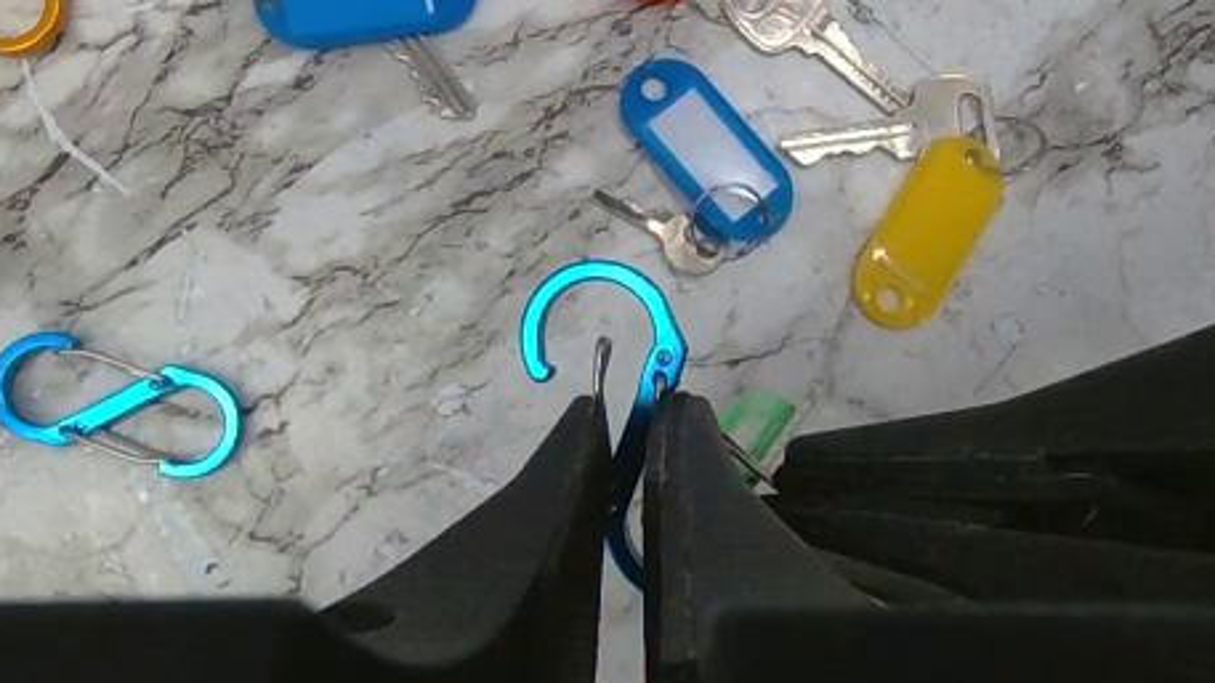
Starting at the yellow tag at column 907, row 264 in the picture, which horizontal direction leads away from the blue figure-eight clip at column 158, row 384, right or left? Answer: right
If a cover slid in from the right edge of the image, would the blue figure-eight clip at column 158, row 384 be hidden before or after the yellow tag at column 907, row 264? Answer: after
